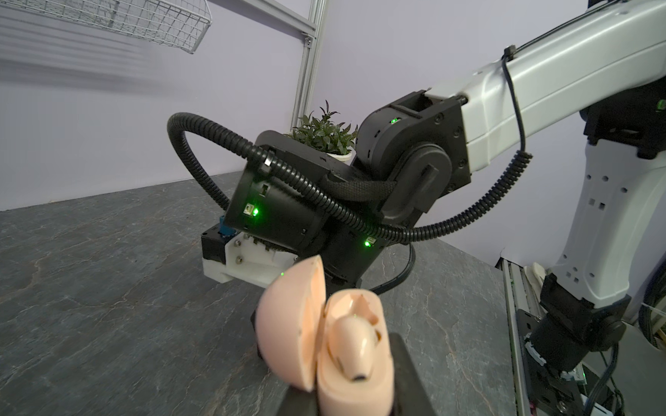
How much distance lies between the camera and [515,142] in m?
0.18

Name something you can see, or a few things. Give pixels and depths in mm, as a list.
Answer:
- open pink case [288, 323]: 67 mm

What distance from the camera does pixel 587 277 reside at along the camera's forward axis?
302 mm

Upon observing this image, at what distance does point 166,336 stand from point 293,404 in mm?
296

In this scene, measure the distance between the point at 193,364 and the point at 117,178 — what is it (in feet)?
1.37

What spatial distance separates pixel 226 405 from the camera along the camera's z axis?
0.25m

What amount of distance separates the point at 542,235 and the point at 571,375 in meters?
0.36

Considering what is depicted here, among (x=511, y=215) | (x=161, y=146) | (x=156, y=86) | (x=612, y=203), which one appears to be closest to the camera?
(x=612, y=203)

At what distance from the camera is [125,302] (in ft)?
1.04

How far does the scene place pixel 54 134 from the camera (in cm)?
43.2

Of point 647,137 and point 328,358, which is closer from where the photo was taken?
point 328,358

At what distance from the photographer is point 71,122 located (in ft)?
1.46

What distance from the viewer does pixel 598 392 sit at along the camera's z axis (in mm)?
322

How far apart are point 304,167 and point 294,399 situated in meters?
0.12

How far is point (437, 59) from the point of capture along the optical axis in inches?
25.49

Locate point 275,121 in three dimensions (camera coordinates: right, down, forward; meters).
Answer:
(-0.177, -0.256, 0.817)

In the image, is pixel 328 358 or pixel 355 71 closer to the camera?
pixel 328 358

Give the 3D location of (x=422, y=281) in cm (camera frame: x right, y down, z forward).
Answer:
(17.6, 13.3, 49.0)
